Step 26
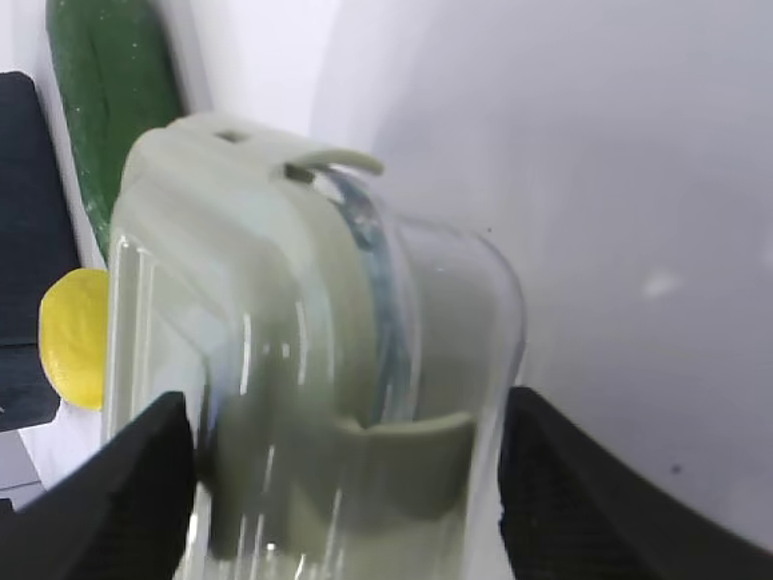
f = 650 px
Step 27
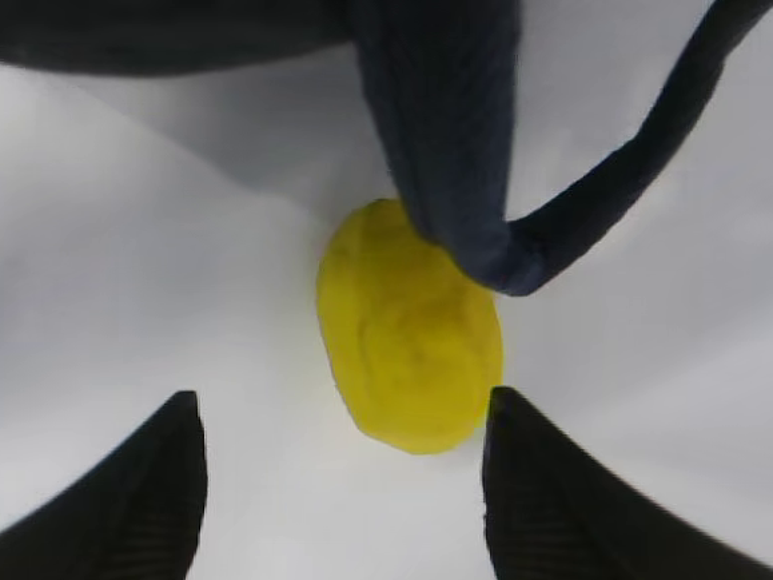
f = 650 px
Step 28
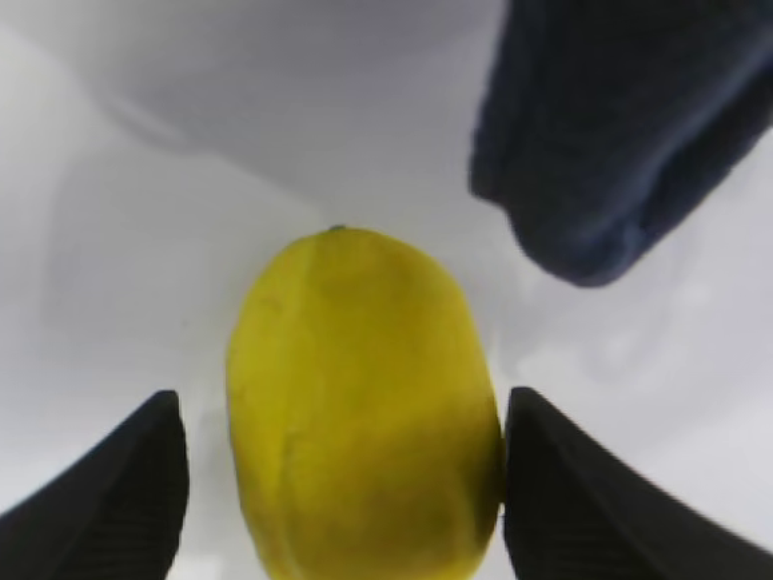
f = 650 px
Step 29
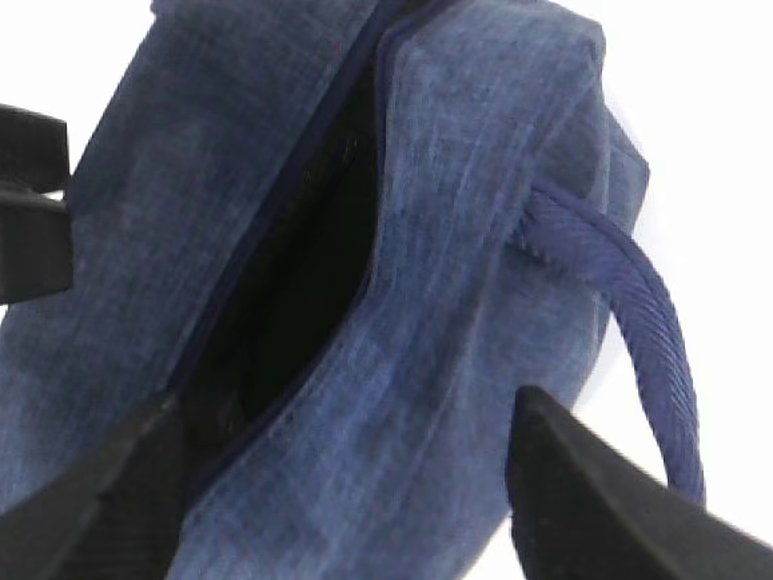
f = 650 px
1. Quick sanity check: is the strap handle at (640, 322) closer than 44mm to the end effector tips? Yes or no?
No.
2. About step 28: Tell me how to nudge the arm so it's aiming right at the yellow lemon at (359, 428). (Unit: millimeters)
2mm right / 12mm up.
